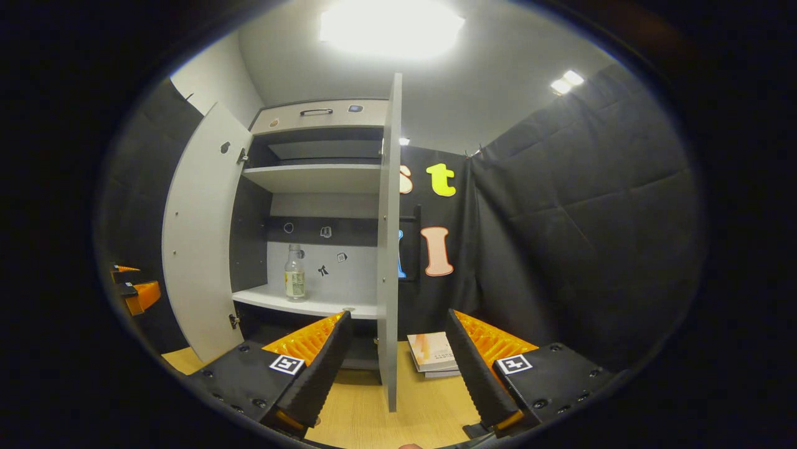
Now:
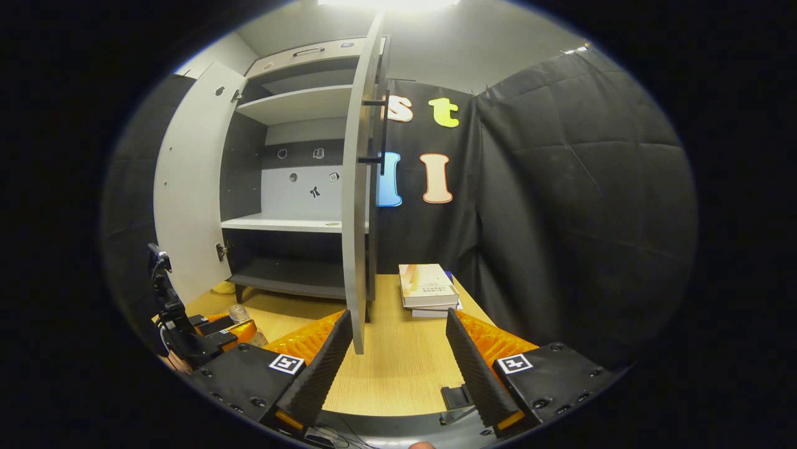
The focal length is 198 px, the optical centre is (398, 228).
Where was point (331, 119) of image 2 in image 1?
[338, 195]
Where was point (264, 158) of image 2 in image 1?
[270, 230]
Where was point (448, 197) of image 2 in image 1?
[449, 269]
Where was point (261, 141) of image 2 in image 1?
[266, 210]
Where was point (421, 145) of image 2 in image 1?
[421, 218]
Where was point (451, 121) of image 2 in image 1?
[448, 189]
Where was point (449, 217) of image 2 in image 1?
[451, 288]
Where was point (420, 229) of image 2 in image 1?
[424, 301]
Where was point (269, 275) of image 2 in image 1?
hidden
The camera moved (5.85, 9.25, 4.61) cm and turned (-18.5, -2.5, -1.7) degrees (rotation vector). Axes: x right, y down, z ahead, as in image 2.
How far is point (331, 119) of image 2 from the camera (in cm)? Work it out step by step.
In image 1: (338, 195)
Lens distortion: too large to triangulate
Estimated depth ≈ 63.5 cm
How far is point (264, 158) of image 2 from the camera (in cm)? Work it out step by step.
In image 1: (270, 230)
Lens distortion: too large to triangulate
Estimated depth ≈ 62.0 cm
